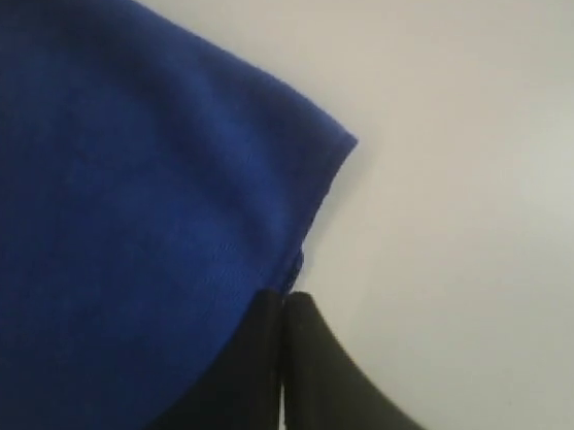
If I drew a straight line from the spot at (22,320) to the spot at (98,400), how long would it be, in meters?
Close to 0.03m.
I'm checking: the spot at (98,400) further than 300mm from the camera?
no
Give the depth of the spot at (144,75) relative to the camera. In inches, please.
I'd estimate 7in.
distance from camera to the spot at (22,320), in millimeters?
I'd say 160mm.
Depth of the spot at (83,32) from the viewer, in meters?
Looks like 0.18m.
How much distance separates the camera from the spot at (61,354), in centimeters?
I'd say 16cm.
